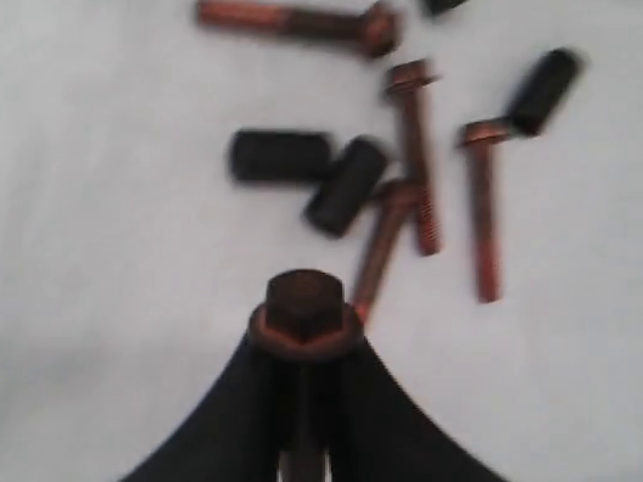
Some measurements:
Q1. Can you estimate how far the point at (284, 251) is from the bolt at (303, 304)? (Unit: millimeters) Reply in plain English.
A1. Taking depth into account, the bolt at (303, 304) and the point at (284, 251) are 106 millimetres apart.

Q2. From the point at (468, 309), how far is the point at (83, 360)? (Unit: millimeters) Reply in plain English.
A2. distance from the point at (468, 309) to the point at (83, 360) is roughly 139 millimetres

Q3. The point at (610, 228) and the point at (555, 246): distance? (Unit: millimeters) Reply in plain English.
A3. As the crow flies, the point at (610, 228) to the point at (555, 246) is 29 millimetres.

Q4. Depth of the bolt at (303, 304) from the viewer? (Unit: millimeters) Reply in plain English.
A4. As far as I can tell, the bolt at (303, 304) is 97 millimetres from the camera.

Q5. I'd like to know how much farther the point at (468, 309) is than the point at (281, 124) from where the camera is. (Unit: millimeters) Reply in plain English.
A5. Along the optical axis, the point at (468, 309) is offset behind the point at (281, 124) by 40 millimetres.

